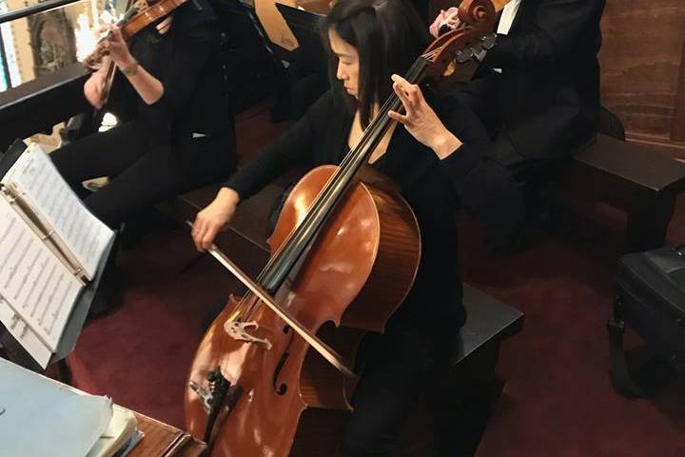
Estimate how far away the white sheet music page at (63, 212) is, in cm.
135.7
